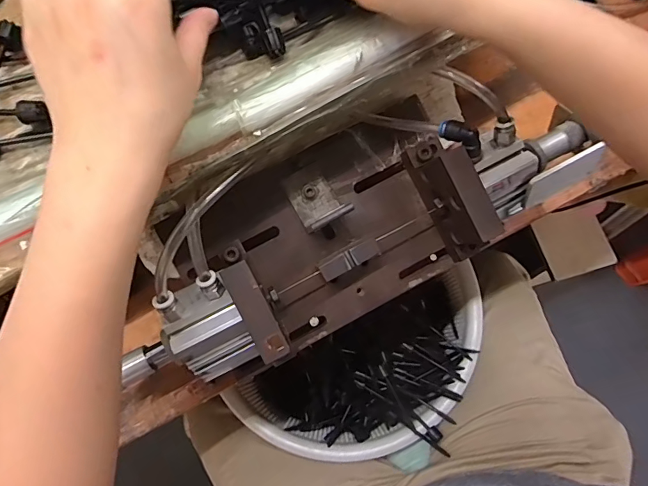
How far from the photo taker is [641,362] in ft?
3.533

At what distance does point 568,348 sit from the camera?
3.856 ft

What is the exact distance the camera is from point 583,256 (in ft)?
3.123

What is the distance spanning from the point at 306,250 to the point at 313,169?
0.069 meters

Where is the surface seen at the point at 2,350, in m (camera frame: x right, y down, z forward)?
(-0.150, 0.050, 0.207)

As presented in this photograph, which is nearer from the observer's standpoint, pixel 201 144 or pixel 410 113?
pixel 201 144

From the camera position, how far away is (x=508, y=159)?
13.31 inches

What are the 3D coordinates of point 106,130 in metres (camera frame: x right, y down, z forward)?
(-0.100, -0.052, 0.205)

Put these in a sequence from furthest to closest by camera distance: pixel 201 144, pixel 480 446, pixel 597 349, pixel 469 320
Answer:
1. pixel 597 349
2. pixel 469 320
3. pixel 480 446
4. pixel 201 144

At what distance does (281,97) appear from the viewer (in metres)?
0.284

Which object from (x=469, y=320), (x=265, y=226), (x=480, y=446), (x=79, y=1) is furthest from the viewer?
(x=469, y=320)

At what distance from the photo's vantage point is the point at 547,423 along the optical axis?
1.611 feet

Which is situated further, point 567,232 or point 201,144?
point 567,232

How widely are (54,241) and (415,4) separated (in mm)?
229

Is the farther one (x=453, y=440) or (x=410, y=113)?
(x=453, y=440)

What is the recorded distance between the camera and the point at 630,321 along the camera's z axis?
1102 millimetres

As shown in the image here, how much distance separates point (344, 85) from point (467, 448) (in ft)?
1.394

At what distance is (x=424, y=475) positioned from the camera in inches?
18.84

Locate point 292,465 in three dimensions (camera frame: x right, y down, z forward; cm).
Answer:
(-3.7, 25.9, 51.5)

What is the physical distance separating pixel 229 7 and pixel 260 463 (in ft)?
1.571

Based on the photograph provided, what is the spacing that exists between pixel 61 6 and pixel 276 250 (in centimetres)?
21.9

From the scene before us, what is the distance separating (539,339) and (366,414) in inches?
9.46

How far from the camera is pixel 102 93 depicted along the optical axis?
20.3 cm
